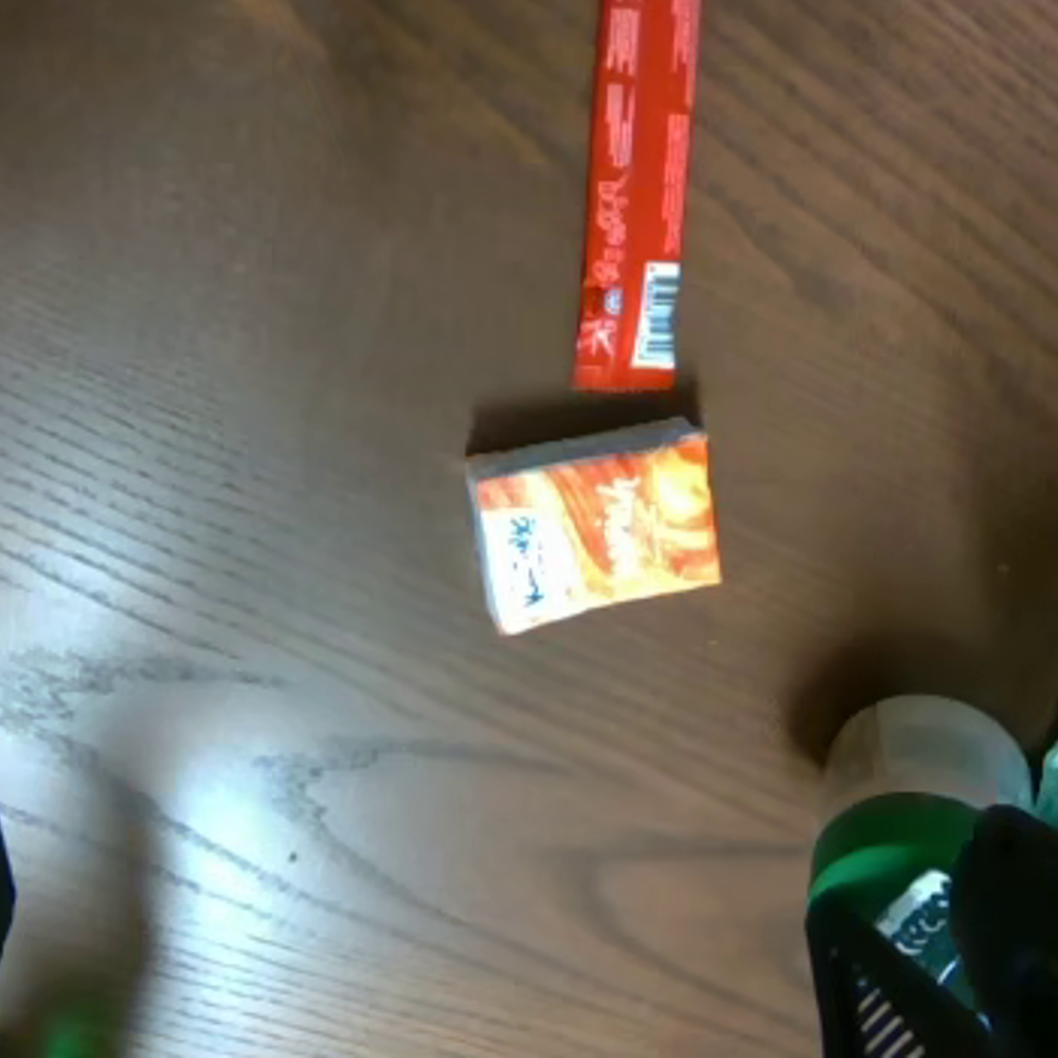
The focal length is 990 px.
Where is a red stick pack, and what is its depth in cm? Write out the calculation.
Location: (618, 273)
Endpoints: (591, 176), (684, 183)
Size in the image = sqrt((684 - 591)^2 + (183 - 176)^2) = 93 px
Real size: about 2.8 cm
Distance from the camera = focal length * real size / size in the image = 990 * 2.8 / 93 = 29.8 cm
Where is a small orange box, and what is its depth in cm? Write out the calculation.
Location: (590, 503)
Endpoints: (478, 549), (713, 504)
Size in the image = sqrt((713 - 478)^2 + (549 - 504)^2) = 239 px
Real size: about 7.3 cm
Distance from the camera = focal length * real size / size in the image = 990 * 7.3 / 239 = 30.2 cm
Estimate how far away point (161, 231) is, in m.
0.28
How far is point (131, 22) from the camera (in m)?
0.27
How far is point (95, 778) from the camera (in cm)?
32.5
